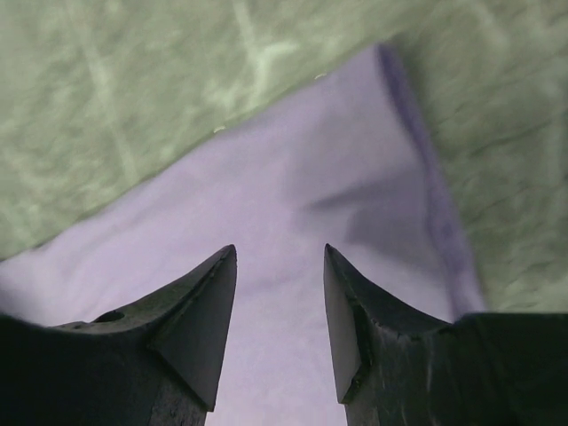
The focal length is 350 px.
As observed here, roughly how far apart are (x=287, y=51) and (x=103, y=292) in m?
0.286

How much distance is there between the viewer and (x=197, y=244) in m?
0.213

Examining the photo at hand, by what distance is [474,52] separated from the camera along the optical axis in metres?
0.108

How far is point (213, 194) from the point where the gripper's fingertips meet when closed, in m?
0.059

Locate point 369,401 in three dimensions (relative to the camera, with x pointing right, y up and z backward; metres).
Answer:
(0.016, -0.038, -0.070)

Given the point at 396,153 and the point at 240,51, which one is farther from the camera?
the point at 240,51

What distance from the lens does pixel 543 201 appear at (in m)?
0.114

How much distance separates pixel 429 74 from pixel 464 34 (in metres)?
0.015

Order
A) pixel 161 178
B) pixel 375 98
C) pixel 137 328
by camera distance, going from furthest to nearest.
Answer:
pixel 161 178 → pixel 375 98 → pixel 137 328

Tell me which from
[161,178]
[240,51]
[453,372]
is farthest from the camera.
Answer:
[161,178]

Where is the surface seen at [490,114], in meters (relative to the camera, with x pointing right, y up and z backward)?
(0.065, 0.031, -0.112)

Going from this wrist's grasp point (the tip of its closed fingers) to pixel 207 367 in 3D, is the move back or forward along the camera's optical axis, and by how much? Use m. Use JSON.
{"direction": "back", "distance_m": 0.050}

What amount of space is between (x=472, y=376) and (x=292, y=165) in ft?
0.402

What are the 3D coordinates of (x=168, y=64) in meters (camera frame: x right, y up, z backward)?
(-0.062, 0.074, -0.175)

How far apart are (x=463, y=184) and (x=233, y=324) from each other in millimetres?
170

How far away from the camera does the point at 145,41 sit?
177mm

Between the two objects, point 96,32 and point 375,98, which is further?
point 96,32

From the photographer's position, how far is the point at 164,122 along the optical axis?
0.194 metres

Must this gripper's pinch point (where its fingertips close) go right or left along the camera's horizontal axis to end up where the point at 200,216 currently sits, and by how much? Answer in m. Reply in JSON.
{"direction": "left", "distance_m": 0.047}

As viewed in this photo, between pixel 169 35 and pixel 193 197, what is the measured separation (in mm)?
82

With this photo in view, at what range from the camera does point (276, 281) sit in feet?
0.618

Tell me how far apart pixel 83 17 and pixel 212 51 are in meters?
0.095

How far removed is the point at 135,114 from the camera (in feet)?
0.669

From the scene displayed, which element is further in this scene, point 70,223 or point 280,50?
point 70,223

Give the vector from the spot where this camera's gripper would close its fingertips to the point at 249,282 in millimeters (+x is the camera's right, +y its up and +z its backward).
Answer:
(-19, -23, -53)

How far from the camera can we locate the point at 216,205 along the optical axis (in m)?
0.190

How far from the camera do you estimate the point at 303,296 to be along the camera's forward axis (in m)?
0.183
